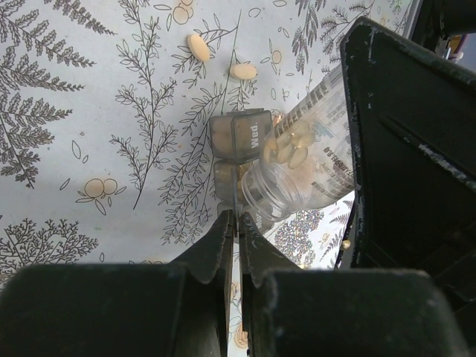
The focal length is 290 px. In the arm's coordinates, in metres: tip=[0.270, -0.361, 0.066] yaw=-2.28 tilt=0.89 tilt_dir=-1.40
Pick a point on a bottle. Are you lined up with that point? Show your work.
Bottle: pixel (301, 171)
Where the gripper would land, going straight down: (186, 196)
Offset right in the picture ≈ 0.020 m
Offset up in the picture ≈ 0.026 m
Picture right, in the arm's axes = (cos(yaw), sin(yaw)) = (cos(-2.28), sin(-2.28)) = (-0.651, -0.759)
Picture up, in the arm's axes = (-sin(yaw), cos(yaw)) = (0.759, -0.651)
Move = offset right · picture right + offset up · picture up = 0.020 · (-0.651, -0.759) + 0.026 · (0.759, -0.651) = (0.007, -0.032) m
New position = tip + move = (0.270, -0.361) + (0.007, -0.032) = (0.277, -0.393) m
Length of the move = √(0.007² + (-0.032)²) = 0.033 m
Lined up (within 0.02 m)? 0.033 ≥ 0.02, so no
